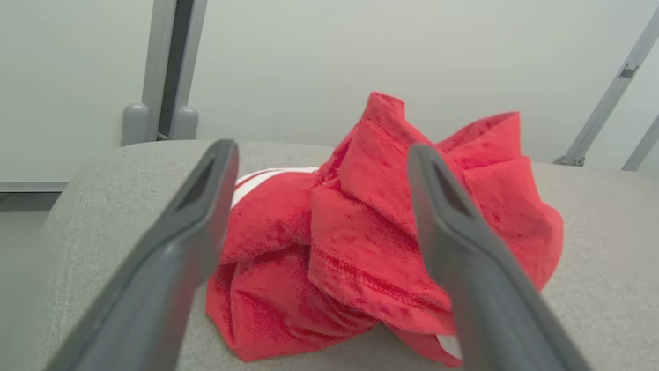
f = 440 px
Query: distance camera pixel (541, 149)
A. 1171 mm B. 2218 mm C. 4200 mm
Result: A
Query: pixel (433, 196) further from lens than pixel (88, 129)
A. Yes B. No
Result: B
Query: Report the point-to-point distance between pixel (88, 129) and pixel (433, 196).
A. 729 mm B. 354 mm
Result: A
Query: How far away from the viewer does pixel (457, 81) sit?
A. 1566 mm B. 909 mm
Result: B
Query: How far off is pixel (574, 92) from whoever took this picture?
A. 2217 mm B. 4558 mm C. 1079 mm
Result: C
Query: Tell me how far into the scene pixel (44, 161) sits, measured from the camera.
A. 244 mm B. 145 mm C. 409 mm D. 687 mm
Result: D
